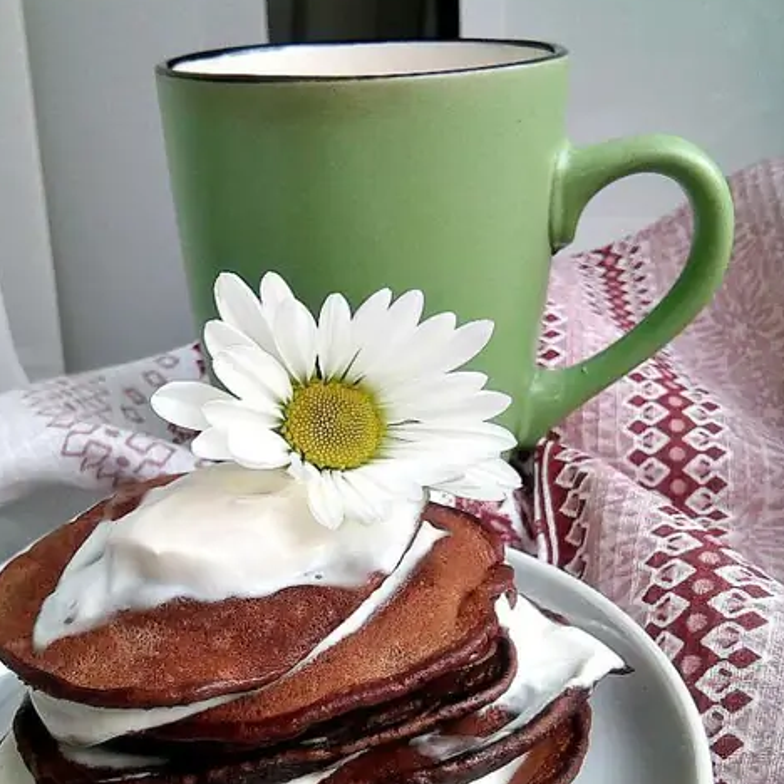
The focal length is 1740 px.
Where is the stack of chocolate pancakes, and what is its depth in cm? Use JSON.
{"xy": [258, 716], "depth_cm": 28.3}
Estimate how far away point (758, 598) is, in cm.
37.7
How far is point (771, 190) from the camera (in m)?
0.528
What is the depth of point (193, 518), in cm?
30.4
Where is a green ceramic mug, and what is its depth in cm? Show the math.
Location: (421, 191)
Opposite edges: (165, 116), (717, 277)
Apparent span = √((717 − 165)² + (277 − 116)²) = 575 px
Actual span ≈ 12.5 cm
Distance = focal length × actual span ÷ apparent span = 1740 × 12.5 ÷ 575 = 37.8 cm
